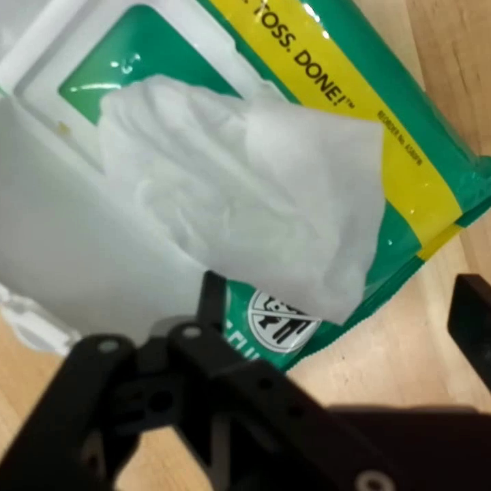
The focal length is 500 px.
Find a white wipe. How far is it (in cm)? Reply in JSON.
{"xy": [238, 191], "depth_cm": 14.5}
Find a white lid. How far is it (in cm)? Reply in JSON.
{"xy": [54, 218], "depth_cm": 15.4}
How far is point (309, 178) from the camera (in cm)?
14.2
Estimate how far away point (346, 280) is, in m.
0.147
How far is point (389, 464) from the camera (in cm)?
7.4
